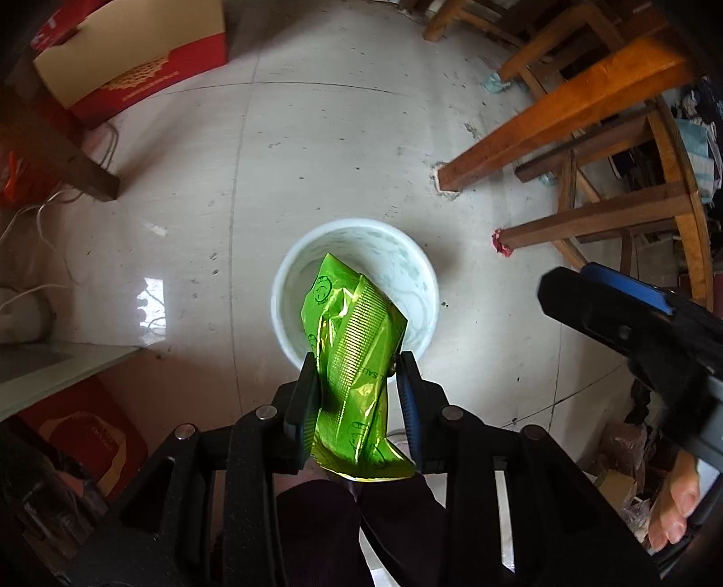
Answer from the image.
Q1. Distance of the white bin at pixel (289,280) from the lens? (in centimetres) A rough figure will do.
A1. The white bin at pixel (289,280) sits about 29 centimeters away.

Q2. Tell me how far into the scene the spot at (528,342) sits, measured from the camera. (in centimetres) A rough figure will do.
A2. Close to 58 centimeters.

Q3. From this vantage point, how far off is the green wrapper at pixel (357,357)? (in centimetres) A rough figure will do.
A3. Roughly 10 centimeters.

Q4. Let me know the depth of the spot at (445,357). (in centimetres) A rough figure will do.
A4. Estimated at 51 centimeters.

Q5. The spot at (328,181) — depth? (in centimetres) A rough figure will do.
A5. I'd estimate 46 centimeters.

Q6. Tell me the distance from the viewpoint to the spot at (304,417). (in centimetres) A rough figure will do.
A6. Its depth is about 8 centimeters.

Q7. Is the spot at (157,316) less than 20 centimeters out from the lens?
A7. No

